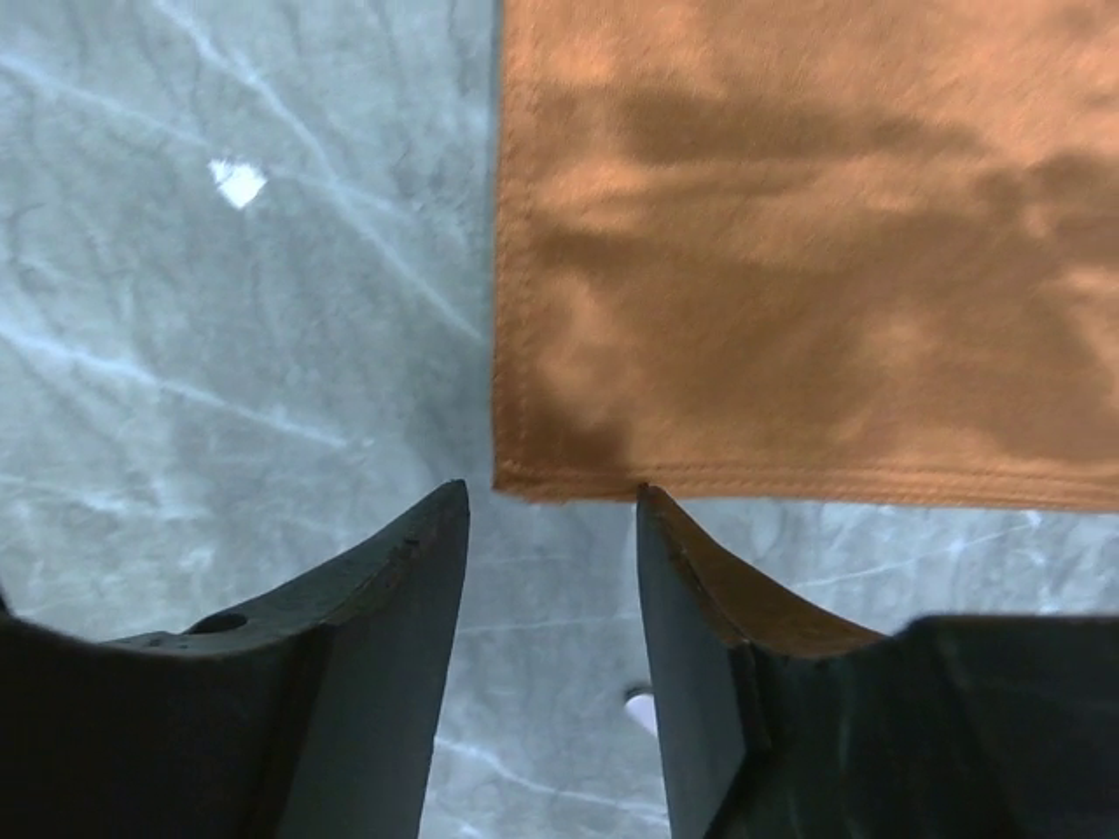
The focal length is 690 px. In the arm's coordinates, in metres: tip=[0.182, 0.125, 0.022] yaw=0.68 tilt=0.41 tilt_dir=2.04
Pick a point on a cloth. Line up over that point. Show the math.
Cloth: at (810, 235)
Going straight down, the gripper lands at: (546, 481)
Offset right in the image ≈ 0.055 m
Offset up in the image ≈ 0.053 m
Image right, in the arm's axes = (cos(yaw), sin(yaw)) = (cos(0.68), sin(0.68)) = (0.778, 0.629)
Image up, in the arm's axes = (-sin(yaw), cos(yaw)) = (-0.629, 0.778)
Move = offset right × image right + offset up × image up = 0.055 × (0.778, 0.629) + 0.053 × (-0.629, 0.778) = (0.009, 0.076) m
New position = tip + move = (0.182, 0.125) + (0.009, 0.076) = (0.191, 0.201) m
Length of the move = √(0.009² + 0.076²) = 0.077 m
Already lined up (within 0.02 m)? 0.077 ≥ 0.02, so no
